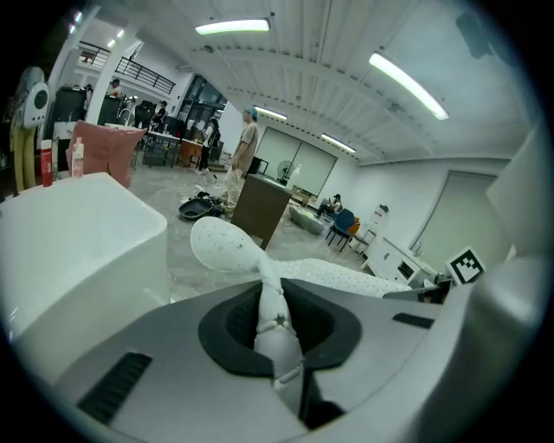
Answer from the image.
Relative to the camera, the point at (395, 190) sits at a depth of 8.7ft.
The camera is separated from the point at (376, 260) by 6.3ft.
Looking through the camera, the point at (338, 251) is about 8.4ft away.
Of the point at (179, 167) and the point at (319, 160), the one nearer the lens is the point at (179, 167).
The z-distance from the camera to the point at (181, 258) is 3.0ft.
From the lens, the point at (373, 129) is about 8.0ft away.
